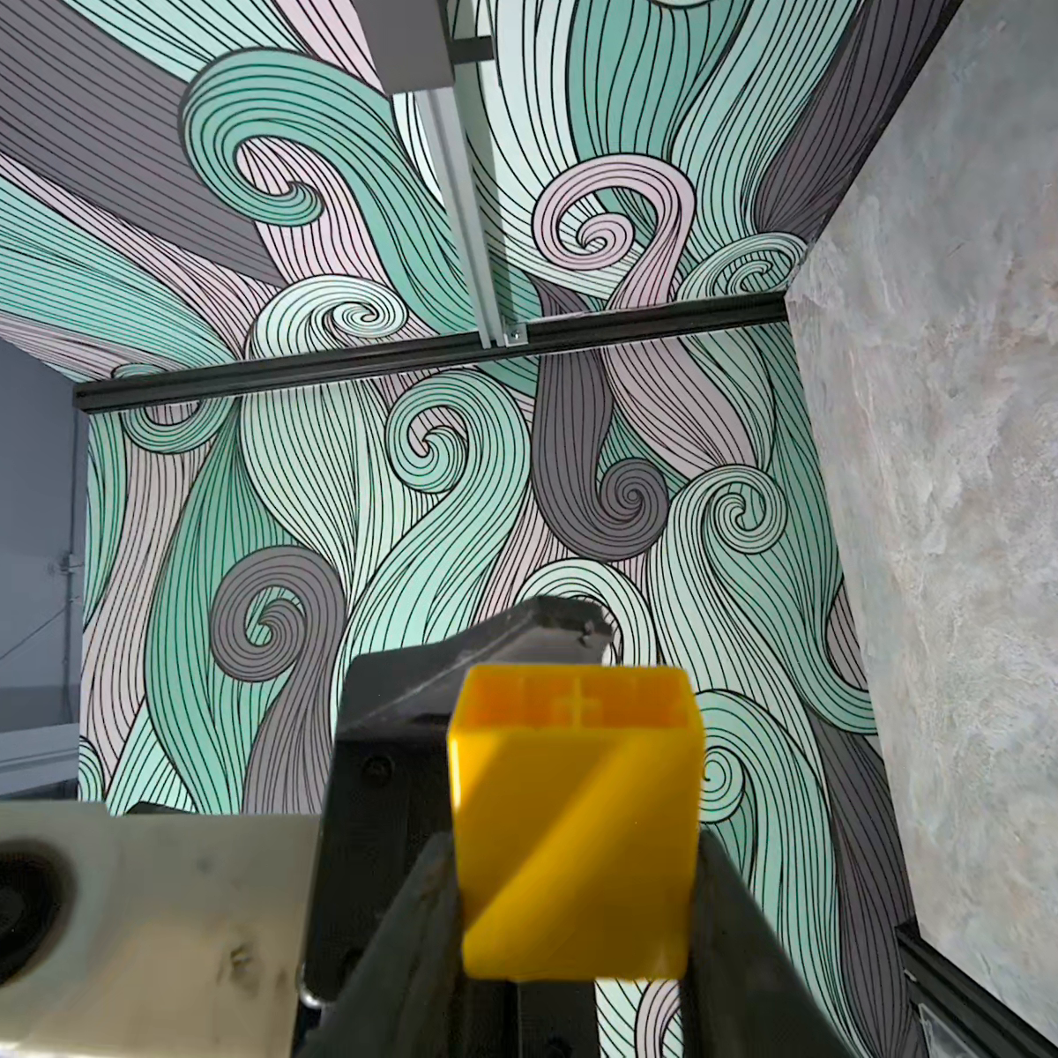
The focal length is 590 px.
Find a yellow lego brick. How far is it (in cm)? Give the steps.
Position in the image: (574, 743)
Edge pixels: (453, 822), (697, 822)
Apparent size = 697 − 453 = 244 px
Physical size ≈ 3.8 cm
Distance = focal length × physical size ÷ apparent size = 590 × 3.8 ÷ 244 = 9.2 cm
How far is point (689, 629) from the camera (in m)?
0.740
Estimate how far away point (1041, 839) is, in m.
0.428
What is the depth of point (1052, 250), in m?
0.354
